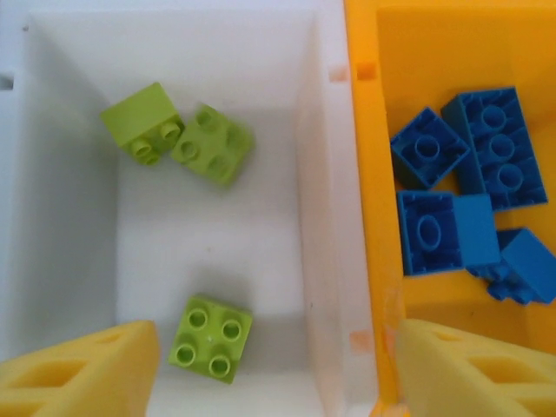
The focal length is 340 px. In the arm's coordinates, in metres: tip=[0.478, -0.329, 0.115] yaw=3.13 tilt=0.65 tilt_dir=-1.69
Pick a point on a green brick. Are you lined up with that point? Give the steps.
Green brick: at (213, 330)
Spot straight below the gripper: (262, 309)
Gap right in the image ≈ -0.023 m
Gap up in the image ≈ -0.007 m
Image right, in the arm's axes = (cos(yaw), sin(yaw)) = (cos(3.13), sin(3.13)) = (-1.000, 0.012)
Image up, in the arm's axes = (-sin(yaw), cos(yaw)) = (-0.012, -1.000)
Move = gap right × image right + gap up × image up = -0.023 × (-1.000, 0.012) + (-0.007) × (-0.012, -1.000) = (0.023, 0.007) m
New position = tip + move = (0.478, -0.329) + (0.023, 0.007) = (0.501, -0.322) m
Distance to move = √(0.023² + 0.007²) = 0.024 m
Lined up (within 0.02 m)? 0.024 ≥ 0.02, so no
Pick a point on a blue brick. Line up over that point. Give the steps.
Blue brick: at (427, 149)
Spot straight below the gripper: (262, 309)
Gap right in the image ≈ 0.082 m
Gap up in the image ≈ 0.078 m
Image right, in the arm's axes = (cos(yaw), sin(yaw)) = (cos(3.13), sin(3.13)) = (-1.000, 0.012)
Image up, in the arm's axes = (-sin(yaw), cos(yaw)) = (-0.012, -1.000)
Move = gap right × image right + gap up × image up = 0.082 × (-1.000, 0.012) + 0.078 × (-0.012, -1.000) = (-0.083, -0.077) m
New position = tip + move = (0.478, -0.329) + (-0.083, -0.077) = (0.395, -0.406) m
Distance to move = √((-0.083)² + (-0.077)²) = 0.113 m
Lined up before moving (within 0.02 m)? 0.113 ≥ 0.02, so no
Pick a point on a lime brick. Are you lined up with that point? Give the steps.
Lime brick: at (215, 143)
Spot straight below the gripper: (262, 309)
Gap right in the image ≈ -0.024 m
Gap up in the image ≈ 0.081 m
Image right, in the arm's axes = (cos(yaw), sin(yaw)) = (cos(3.13), sin(3.13)) = (-1.000, 0.012)
Image up, in the arm's axes = (-sin(yaw), cos(yaw)) = (-0.012, -1.000)
Move = gap right × image right + gap up × image up = -0.024 × (-1.000, 0.012) + 0.081 × (-0.012, -1.000) = (0.023, -0.081) m
New position = tip + move = (0.478, -0.329) + (0.023, -0.081) = (0.501, -0.410) m
Distance to move = √(0.023² + (-0.081)²) = 0.084 m
Lined up (within 0.02 m)? 0.084 ≥ 0.02, so no
